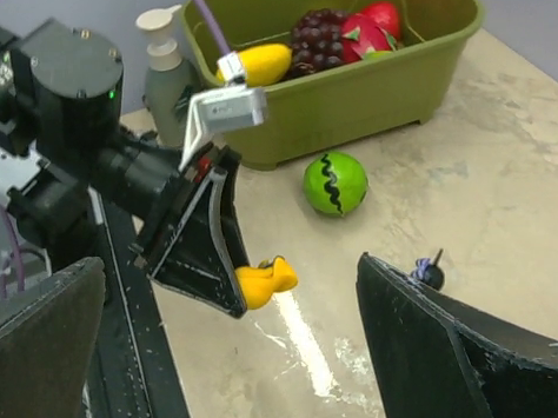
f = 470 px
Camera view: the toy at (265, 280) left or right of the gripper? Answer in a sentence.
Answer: To bring the tool in line with the toy at (265, 280), nudge it right.
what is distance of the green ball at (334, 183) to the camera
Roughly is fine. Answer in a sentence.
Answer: The green ball at (334, 183) is at a depth of 57 cm.
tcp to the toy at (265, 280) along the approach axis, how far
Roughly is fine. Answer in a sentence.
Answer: In the gripper's forward direction, the gap from the tips to the toy at (265, 280) measures 11 cm.
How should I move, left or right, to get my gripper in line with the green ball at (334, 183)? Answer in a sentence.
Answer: Relative to the gripper, the green ball at (334, 183) is on the right.
